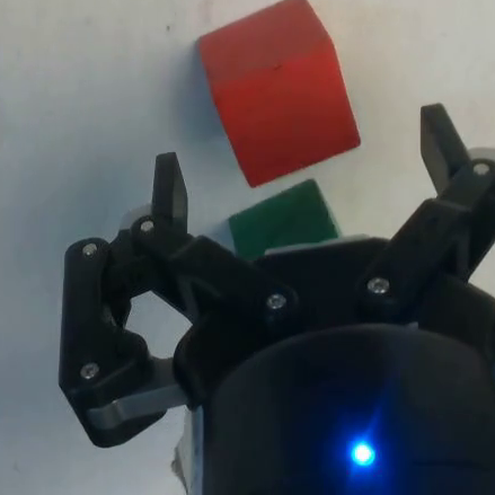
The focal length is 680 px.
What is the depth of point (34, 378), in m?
0.415
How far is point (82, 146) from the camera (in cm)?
31.9
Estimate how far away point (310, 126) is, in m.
0.266
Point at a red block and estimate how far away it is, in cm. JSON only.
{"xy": [279, 89], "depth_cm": 25.5}
